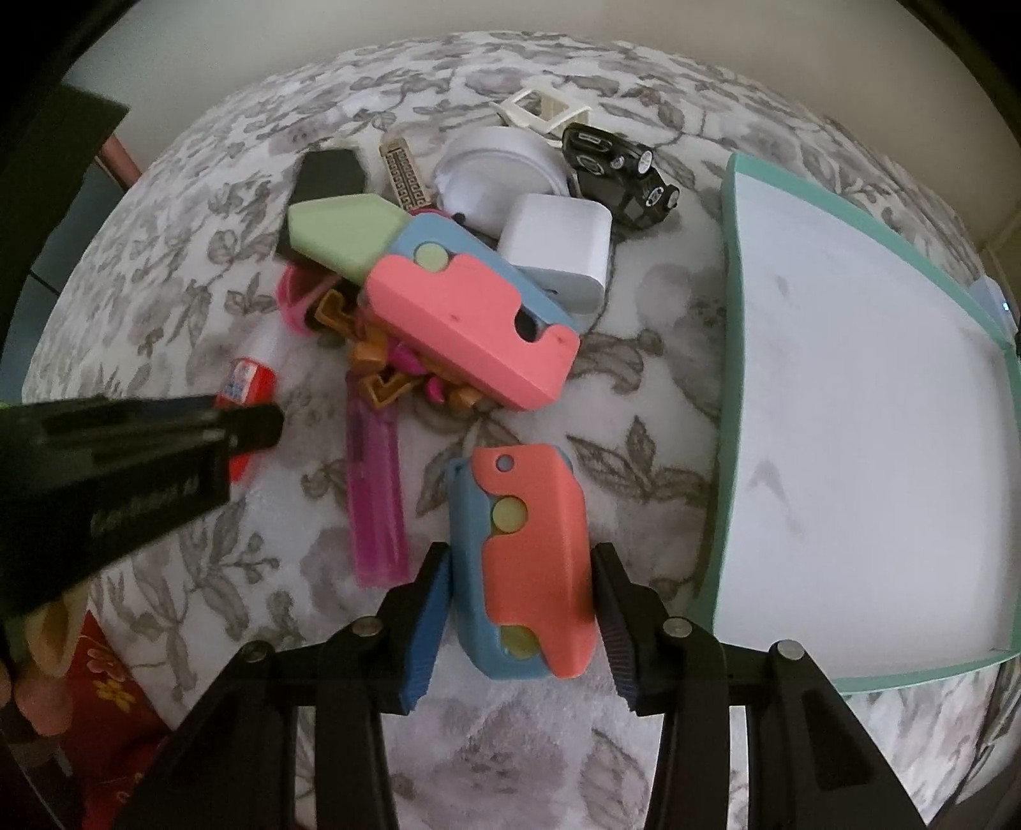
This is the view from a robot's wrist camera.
narrower than 0.05 metres, the toy near [519, 531]? True or false?
Answer: True
